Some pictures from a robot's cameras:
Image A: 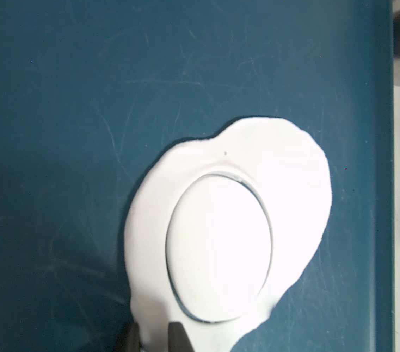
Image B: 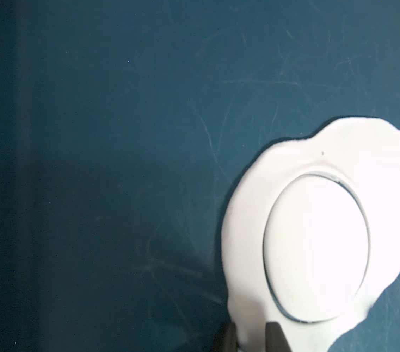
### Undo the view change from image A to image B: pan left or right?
right

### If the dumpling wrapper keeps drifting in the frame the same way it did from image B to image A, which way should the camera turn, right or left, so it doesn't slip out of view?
left

